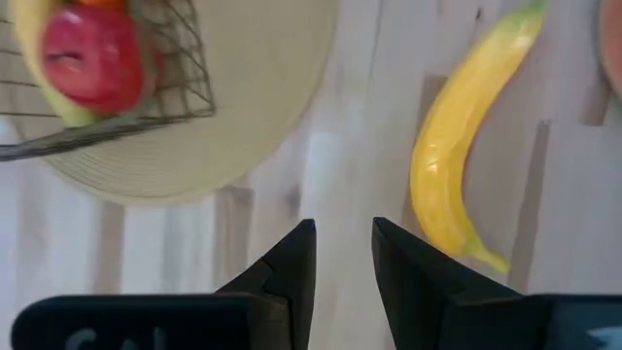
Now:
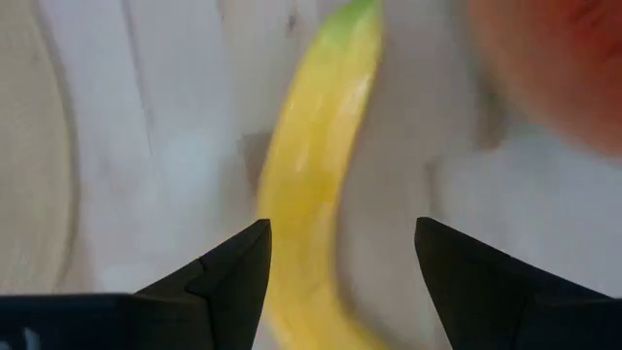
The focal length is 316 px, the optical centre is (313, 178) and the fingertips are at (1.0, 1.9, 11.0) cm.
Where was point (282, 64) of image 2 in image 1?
[464, 39]
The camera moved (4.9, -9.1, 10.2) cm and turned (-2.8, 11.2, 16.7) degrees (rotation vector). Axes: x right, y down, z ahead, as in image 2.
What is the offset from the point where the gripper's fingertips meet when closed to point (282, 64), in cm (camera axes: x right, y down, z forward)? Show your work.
Same point in image 1: (464, 39)
Lens distortion: small
Without the rotation = (464, 39) rotated by (2.8, -11.2, -16.7) degrees = (352, 1)
Disparity in x = 352 - 282 = 70 px
Pixels from centre = 352 - 313 = 39 px
Depth = (focal length * move right - pixels from centre * move ahead) / disparity = (316 * 4.9 - 39 * 10.2) / 70 = (1548.4 - 397.8) / 70 = 1150.6 / 70 = 16.4 cm
Right of the camera = (x - centre x) * depth / focal length = (282 - 313) * 16.4 / 316 = -1.6 cm
Down from the camera = (y - centre y) * depth / focal length = (64 - 178) * 16.4 / 316 = -5.9 cm
Offset = (right, down, depth) - fingertips = (-1.6, -5.9, 16.4) - (1.0, 1.9, 11.0) = (-2.6, -7.8, 5.4) cm
Between the fingers? no
